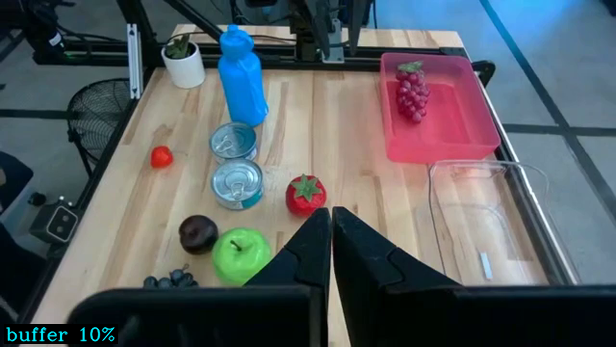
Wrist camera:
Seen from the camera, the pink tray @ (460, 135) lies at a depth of 62.0 cm.
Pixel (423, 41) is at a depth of 81.1 cm.
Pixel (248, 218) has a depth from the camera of 50.9 cm.
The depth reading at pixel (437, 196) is 53.9 cm.
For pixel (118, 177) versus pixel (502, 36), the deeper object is pixel (502, 36).
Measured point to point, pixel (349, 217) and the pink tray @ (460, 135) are 60.7 cm apart.
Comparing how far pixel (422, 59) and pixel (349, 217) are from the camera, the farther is pixel (422, 59).
